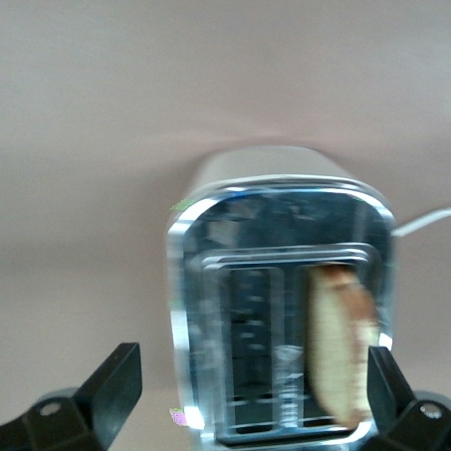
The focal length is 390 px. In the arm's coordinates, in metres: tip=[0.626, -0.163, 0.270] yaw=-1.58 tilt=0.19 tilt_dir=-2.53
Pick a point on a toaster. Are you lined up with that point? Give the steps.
Toaster: pixel (282, 272)
Spot straight below the gripper: (249, 268)
Gap right in the image ≈ 0.022 m
Gap up in the image ≈ -0.005 m
Image right, in the arm's axes = (cos(yaw), sin(yaw)) = (cos(-1.58), sin(-1.58)) = (-0.009, -1.000)
Image up, in the arm's axes = (-sin(yaw), cos(yaw)) = (1.000, -0.009)
Move = gap right × image right + gap up × image up = 0.022 × (-0.009, -1.000) + (-0.005) × (1.000, -0.009) = (-0.005, -0.022) m
Target = tip + move = (0.626, -0.163) + (-0.005, -0.022) = (0.621, -0.185) m
Length of the move = √((-0.005)² + (-0.022)²) = 0.023 m
Lined up (within 0.02 m)? 0.023 ≥ 0.02, so no
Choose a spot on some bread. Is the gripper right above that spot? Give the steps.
Bread: pixel (339, 346)
Spot straight below the gripper: (249, 268)
Gap right in the image ≈ 0.056 m
Gap up in the image ≈ -0.050 m
Image right, in the arm's axes = (cos(yaw), sin(yaw)) = (cos(-1.58), sin(-1.58)) = (-0.009, -1.000)
Image up, in the arm's axes = (-sin(yaw), cos(yaw)) = (1.000, -0.009)
Move = gap right × image right + gap up × image up = 0.056 × (-0.009, -1.000) + (-0.050) × (1.000, -0.009) = (-0.051, -0.056) m
Target = tip + move = (0.626, -0.163) + (-0.051, -0.056) = (0.575, -0.219) m
Length of the move = √((-0.051)² + (-0.056)²) = 0.076 m
Lined up (within 0.02 m)? 0.076 ≥ 0.02, so no
